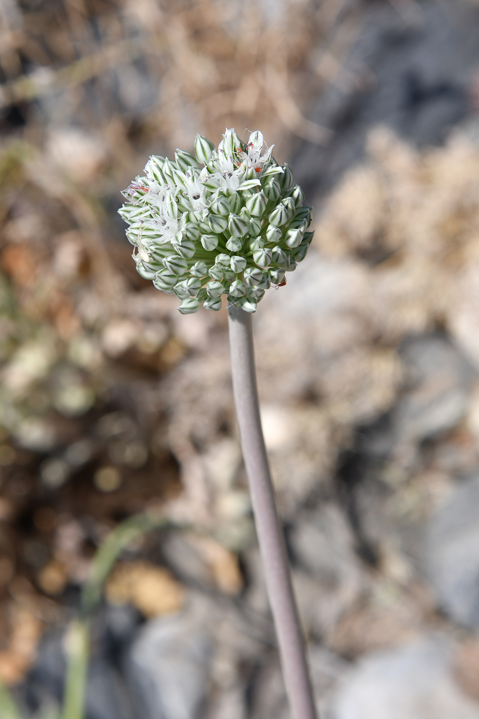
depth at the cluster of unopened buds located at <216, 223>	17.2 cm
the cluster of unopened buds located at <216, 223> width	4.3 cm
